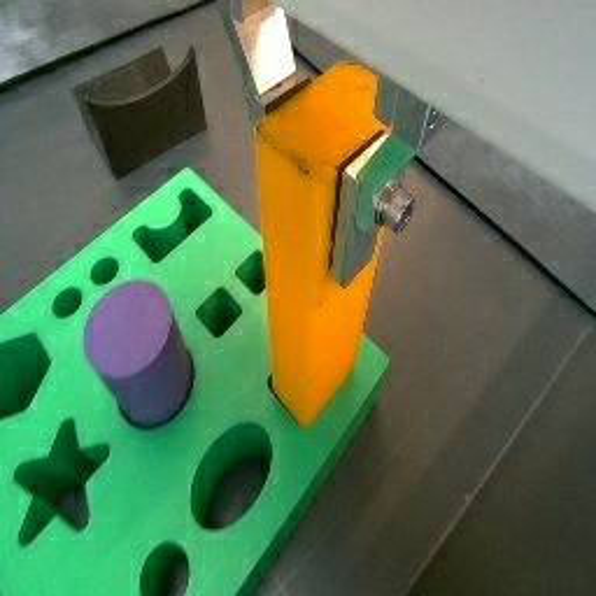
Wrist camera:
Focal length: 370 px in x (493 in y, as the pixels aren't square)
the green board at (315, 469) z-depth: 221 millimetres
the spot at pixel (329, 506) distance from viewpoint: 257 millimetres
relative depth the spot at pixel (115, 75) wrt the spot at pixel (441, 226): 73 millimetres
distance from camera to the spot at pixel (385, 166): 127 millimetres
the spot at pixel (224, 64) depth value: 518 millimetres
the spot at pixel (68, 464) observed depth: 242 millimetres
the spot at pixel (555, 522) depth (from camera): 185 millimetres
